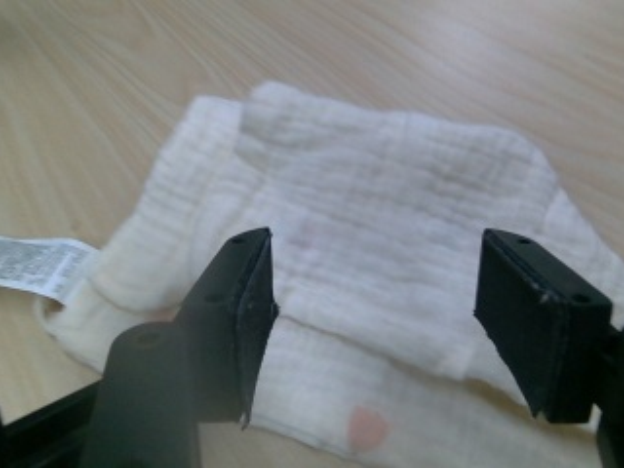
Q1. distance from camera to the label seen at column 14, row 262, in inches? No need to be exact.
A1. 8 in

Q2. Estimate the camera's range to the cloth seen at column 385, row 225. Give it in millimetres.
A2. 191 mm

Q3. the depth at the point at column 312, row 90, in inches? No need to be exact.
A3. 10 in

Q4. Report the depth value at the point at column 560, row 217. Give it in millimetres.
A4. 178 mm

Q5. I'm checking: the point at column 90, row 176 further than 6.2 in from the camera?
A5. Yes

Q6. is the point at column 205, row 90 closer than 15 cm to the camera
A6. No

